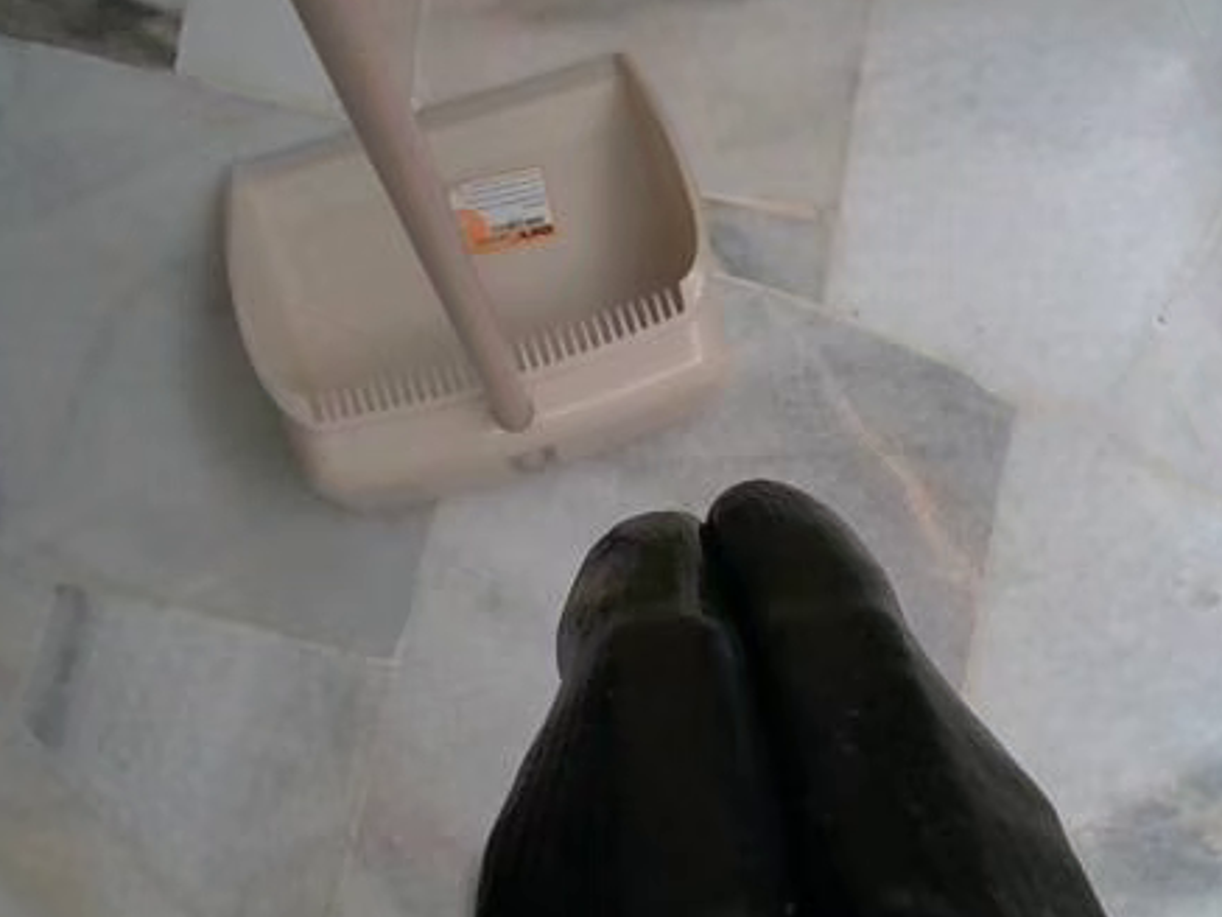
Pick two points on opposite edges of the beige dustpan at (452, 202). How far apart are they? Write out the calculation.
Physical size ~ 25.7 cm
Edges: (226, 240), (681, 164)
Size in pixels = sqrt((681 - 226)**2 + (240 - 164)**2) = 461 px
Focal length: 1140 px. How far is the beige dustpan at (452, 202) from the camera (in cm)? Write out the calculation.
Depth = focal length * physical size / size in pixels = 1140 * 25.7 / 461 = 63.6 cm
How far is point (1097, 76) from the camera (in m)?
0.698
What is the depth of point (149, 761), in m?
0.648
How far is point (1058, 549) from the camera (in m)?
0.662
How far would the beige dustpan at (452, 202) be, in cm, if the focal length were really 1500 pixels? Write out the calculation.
Depth = focal length * physical size / size in pixels = 1500 * 25.7 / 461 = 83.6 cm
